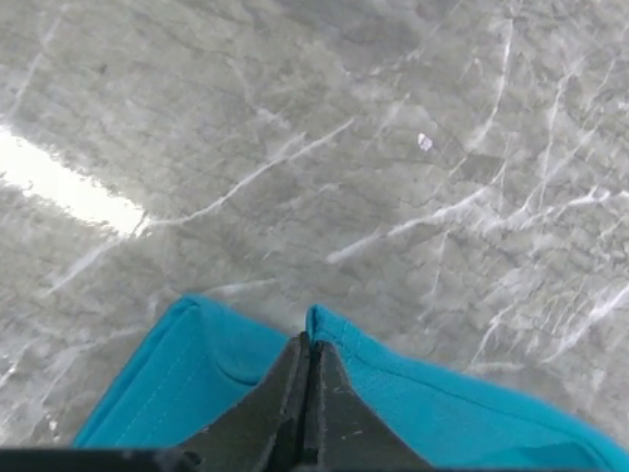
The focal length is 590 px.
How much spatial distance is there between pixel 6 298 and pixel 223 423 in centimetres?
13.6

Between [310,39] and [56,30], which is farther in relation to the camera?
[310,39]

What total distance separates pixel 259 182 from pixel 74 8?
0.277 ft

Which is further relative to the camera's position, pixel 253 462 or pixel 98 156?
pixel 98 156

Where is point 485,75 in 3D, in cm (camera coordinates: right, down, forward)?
(7.6, -7.1, 26.4)

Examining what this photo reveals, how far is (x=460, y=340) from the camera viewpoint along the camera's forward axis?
254mm

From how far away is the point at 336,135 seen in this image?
0.237 m

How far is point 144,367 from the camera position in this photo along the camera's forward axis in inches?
8.04

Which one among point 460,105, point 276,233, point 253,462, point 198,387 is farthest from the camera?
point 460,105

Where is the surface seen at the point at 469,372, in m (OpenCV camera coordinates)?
(0.069, 0.061, 0.255)

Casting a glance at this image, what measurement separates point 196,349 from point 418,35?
0.158 metres

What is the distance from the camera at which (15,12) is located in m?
0.199

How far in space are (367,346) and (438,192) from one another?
73mm

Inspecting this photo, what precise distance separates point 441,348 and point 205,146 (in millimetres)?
128

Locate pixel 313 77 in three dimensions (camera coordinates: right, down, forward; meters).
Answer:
(0.000, -0.062, 0.235)

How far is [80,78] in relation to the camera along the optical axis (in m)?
0.205

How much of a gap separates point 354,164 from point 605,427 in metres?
0.186

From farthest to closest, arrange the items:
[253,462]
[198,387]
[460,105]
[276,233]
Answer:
1. [460,105]
2. [276,233]
3. [198,387]
4. [253,462]

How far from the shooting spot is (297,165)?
231 millimetres

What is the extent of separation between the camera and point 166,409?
0.651ft

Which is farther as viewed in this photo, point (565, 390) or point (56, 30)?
point (565, 390)

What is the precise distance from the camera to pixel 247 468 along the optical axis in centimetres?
6.9

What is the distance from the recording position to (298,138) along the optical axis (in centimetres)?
23.2
